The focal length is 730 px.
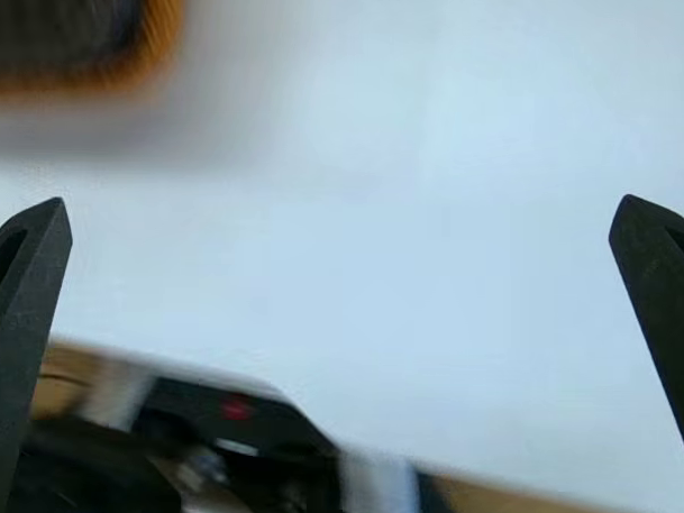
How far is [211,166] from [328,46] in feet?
0.341

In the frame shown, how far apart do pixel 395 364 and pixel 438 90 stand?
16.2 cm

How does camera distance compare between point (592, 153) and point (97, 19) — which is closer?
point (97, 19)

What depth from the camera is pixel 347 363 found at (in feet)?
1.419

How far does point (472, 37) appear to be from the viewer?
1.412 feet

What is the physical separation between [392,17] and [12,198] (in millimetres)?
282

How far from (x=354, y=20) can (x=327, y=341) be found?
0.643 ft

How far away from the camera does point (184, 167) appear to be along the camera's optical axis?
46.1cm

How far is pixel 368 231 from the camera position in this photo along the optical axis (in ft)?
1.426

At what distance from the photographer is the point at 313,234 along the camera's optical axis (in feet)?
1.449

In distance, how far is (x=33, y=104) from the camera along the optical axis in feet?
1.592

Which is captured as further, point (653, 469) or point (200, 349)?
point (200, 349)

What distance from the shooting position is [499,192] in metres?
0.422

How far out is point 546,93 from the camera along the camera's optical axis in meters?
0.420

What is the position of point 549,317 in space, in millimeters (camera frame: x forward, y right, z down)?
(413, 113, 34)

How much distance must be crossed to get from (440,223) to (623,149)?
10.6 centimetres

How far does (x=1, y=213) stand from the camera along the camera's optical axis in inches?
19.09

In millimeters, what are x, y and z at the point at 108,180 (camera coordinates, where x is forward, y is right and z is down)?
(470, -156, -51)

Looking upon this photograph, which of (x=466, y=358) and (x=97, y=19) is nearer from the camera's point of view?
(x=97, y=19)

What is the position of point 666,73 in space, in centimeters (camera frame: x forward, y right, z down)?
(40.9, 17.4, -9.9)

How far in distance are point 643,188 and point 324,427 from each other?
0.732 ft
